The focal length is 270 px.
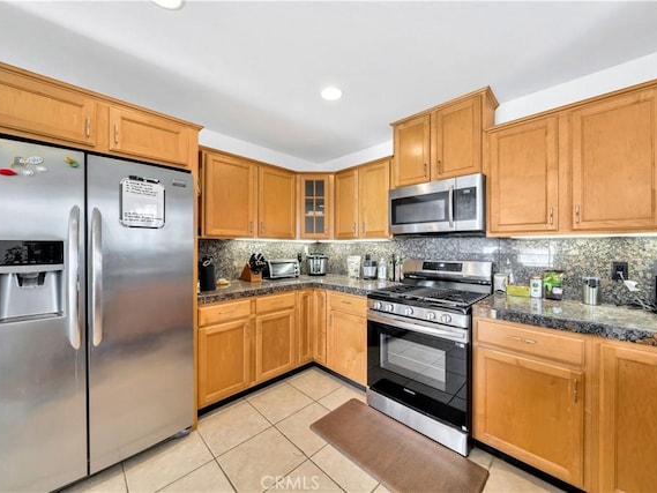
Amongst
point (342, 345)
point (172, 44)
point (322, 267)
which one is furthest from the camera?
point (322, 267)

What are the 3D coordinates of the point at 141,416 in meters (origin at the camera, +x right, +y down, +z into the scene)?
(-1.16, 1.06, 1.73)

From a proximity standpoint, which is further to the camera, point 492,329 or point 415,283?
point 415,283

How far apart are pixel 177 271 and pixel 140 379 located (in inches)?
27.0

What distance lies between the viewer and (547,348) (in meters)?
1.40

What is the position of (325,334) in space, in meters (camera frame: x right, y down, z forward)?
(-0.02, 0.90, 2.73)

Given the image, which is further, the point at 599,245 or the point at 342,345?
the point at 342,345

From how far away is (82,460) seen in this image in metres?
1.54

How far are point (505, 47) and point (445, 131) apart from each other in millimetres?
672

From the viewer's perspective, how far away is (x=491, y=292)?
2.13 meters

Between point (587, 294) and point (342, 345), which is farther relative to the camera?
point (342, 345)

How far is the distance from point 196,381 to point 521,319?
226cm

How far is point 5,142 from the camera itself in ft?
4.45

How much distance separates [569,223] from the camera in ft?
5.42

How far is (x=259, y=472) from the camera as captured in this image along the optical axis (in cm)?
162

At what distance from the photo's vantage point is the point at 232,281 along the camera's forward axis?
2854mm

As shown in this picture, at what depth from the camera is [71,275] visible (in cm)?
147

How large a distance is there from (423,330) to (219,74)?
7.48 ft

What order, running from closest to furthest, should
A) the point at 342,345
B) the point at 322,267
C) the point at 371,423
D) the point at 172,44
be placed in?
the point at 172,44 < the point at 371,423 < the point at 342,345 < the point at 322,267

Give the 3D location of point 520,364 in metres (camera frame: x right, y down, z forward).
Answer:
(1.12, 0.69, 1.49)

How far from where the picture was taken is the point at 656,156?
1.38 meters

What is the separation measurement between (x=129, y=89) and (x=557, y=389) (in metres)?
3.44

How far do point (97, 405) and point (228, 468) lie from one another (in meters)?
0.83
